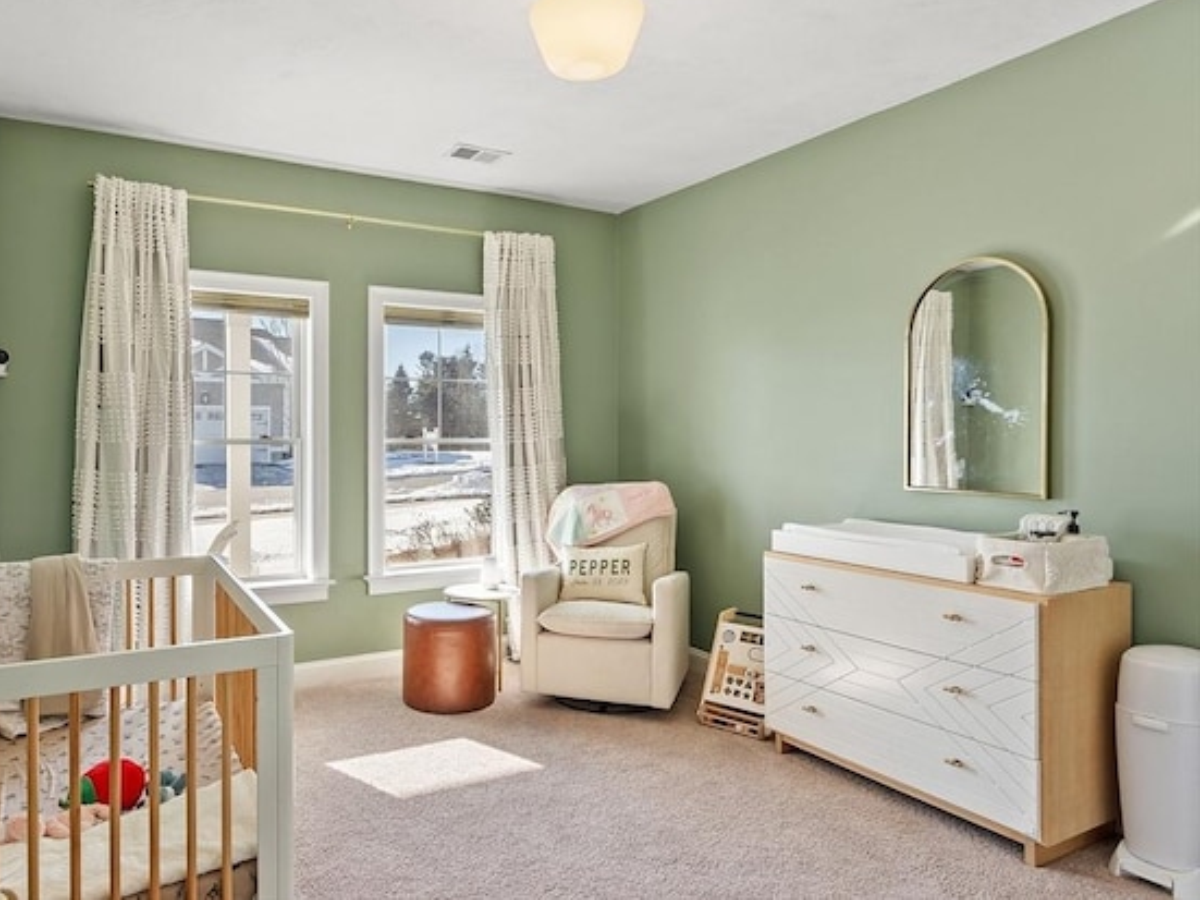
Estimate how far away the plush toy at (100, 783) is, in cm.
192.1
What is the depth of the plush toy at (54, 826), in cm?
178.8
